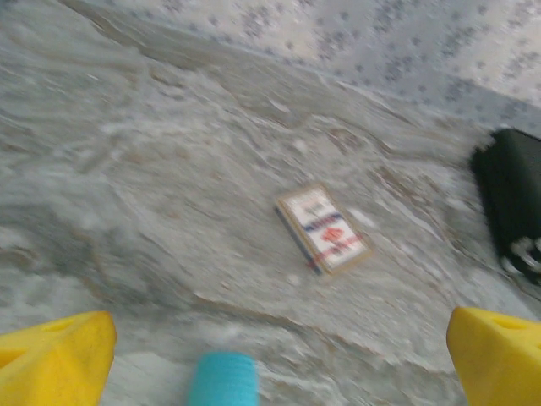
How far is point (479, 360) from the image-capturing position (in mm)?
80

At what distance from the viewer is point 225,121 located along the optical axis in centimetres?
38.3

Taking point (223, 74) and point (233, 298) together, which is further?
point (223, 74)

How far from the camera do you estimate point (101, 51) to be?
15.37 inches

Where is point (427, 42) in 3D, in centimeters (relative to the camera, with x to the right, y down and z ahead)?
(22.6, -23.7, 48.5)

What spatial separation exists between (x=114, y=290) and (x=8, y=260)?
0.252 ft

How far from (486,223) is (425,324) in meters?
0.190

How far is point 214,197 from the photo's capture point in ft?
1.044

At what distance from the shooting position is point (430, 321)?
309 millimetres

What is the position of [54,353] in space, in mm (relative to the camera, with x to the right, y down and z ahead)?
(-48, 33, 71)

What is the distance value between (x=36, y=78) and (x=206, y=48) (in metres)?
0.210

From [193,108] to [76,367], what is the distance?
33.8 cm

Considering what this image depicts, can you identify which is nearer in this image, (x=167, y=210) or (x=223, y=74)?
(x=167, y=210)

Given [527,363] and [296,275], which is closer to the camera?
[527,363]

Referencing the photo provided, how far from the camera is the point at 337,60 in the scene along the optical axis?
0.513 metres

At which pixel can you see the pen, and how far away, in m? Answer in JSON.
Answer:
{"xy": [221, 380], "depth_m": 0.194}

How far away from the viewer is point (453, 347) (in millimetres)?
91

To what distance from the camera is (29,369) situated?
64mm
